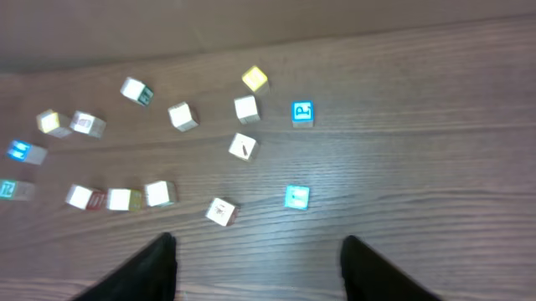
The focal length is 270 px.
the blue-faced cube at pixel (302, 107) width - 1.2 inches
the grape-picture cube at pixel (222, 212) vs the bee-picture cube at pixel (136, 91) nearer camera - The grape-picture cube
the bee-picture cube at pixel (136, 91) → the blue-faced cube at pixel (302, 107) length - 10.7 inches
